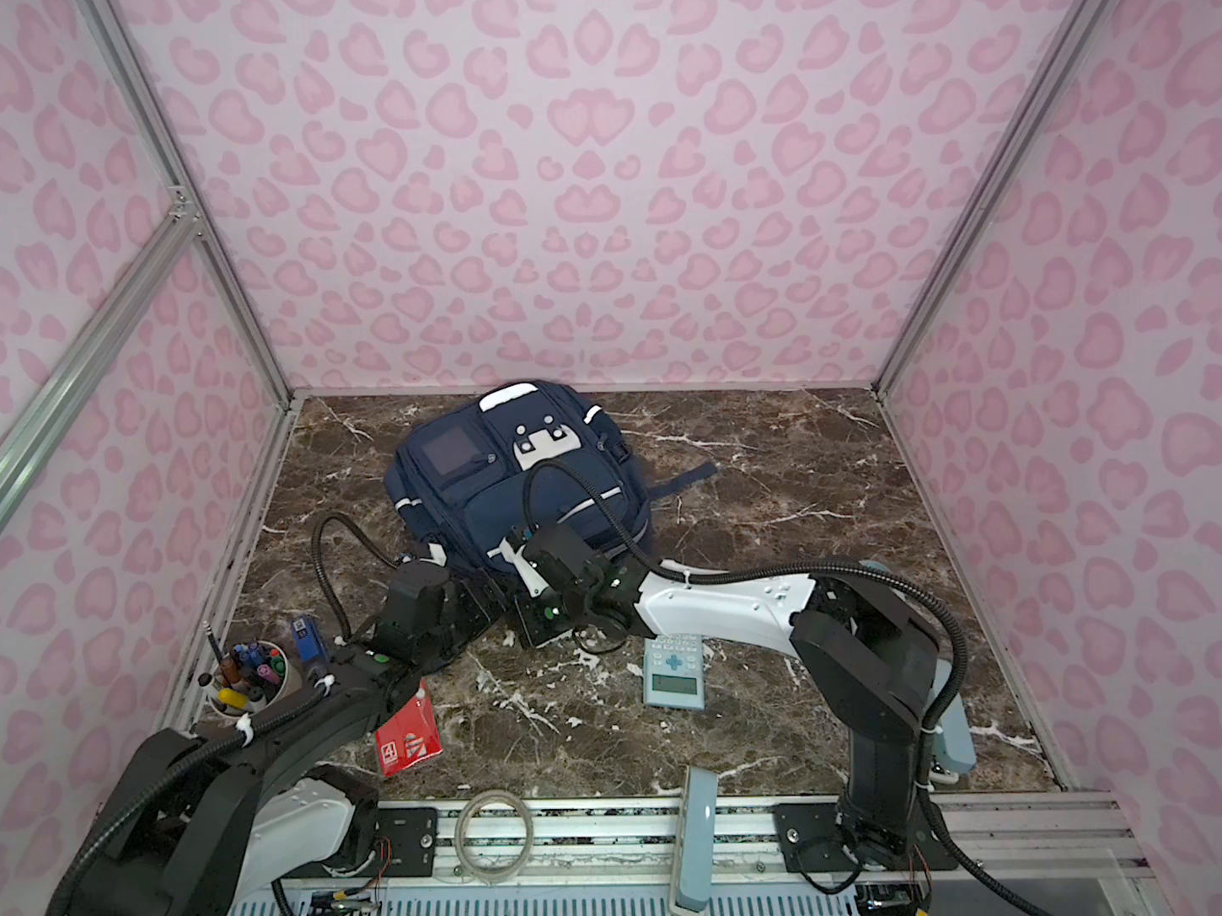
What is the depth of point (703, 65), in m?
0.841
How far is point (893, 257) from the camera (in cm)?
105.7
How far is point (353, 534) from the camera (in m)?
0.784
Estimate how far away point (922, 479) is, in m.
1.150
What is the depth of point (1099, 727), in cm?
80.0
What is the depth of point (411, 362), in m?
1.223
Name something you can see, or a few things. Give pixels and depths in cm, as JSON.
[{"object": "aluminium frame strut", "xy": [18, 447], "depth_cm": 63.9}, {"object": "grey-blue bar on rail", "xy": [702, 784], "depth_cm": 75.6}, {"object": "aluminium base rail", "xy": [575, 839], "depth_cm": 76.2}, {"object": "coiled white cable", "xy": [503, 795], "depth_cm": 76.6}]
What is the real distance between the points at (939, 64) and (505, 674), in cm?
100.9
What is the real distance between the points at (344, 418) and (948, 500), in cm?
109.7
